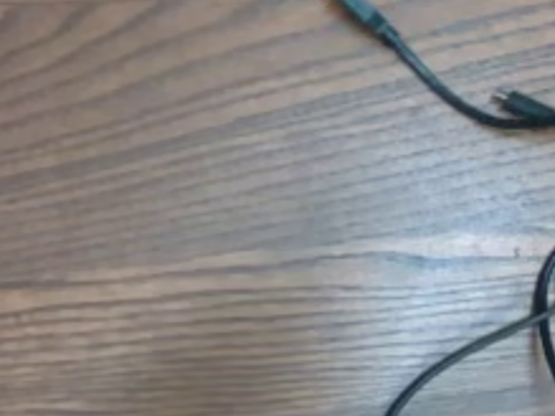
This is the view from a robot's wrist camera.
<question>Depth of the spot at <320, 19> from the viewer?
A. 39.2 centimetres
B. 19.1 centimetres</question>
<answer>A</answer>
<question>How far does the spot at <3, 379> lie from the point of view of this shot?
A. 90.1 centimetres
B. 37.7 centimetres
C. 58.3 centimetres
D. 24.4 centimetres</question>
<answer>B</answer>
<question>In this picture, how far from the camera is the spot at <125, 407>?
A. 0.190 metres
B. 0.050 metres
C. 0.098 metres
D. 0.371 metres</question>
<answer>D</answer>
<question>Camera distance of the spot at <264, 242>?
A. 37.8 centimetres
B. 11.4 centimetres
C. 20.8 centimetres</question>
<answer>A</answer>
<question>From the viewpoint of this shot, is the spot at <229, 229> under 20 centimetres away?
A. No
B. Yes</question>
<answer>A</answer>
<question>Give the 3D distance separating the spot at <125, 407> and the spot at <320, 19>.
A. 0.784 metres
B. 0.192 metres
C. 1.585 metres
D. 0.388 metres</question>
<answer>B</answer>
